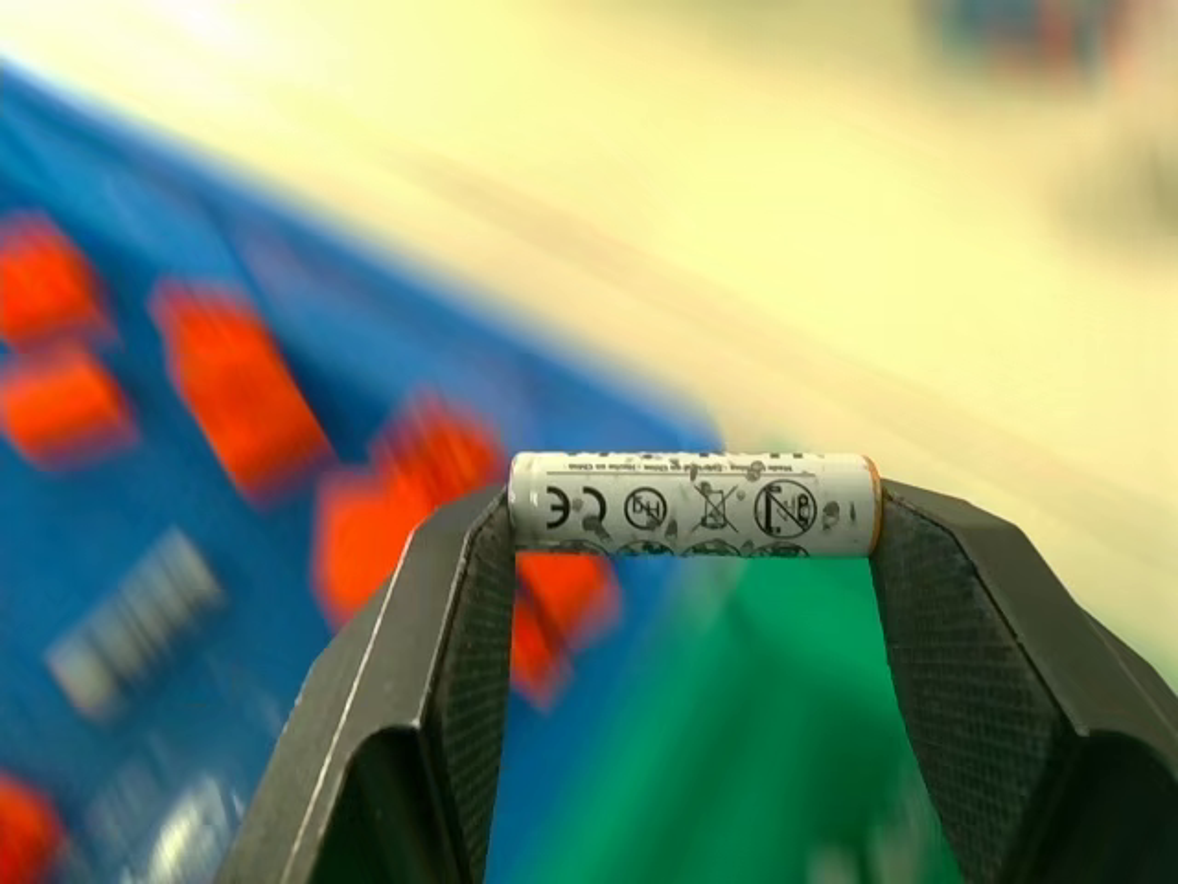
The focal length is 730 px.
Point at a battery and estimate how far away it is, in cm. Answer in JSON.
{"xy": [692, 505], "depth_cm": 9.2}
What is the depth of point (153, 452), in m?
0.223
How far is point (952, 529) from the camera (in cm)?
7.4
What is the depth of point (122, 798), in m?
0.182
